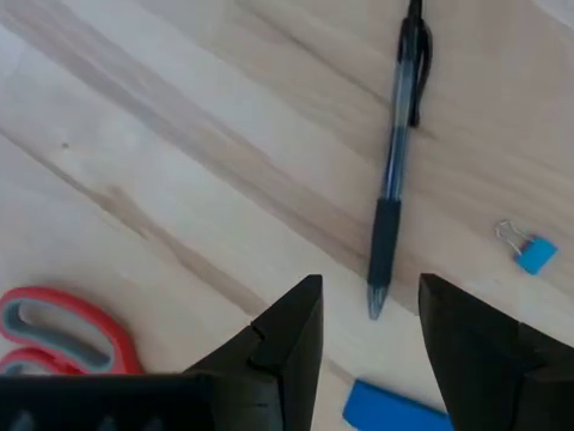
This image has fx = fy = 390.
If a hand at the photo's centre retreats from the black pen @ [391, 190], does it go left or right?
left
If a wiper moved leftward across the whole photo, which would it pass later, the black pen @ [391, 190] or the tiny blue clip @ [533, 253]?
the black pen
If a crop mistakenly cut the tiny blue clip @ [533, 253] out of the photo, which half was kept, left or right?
left
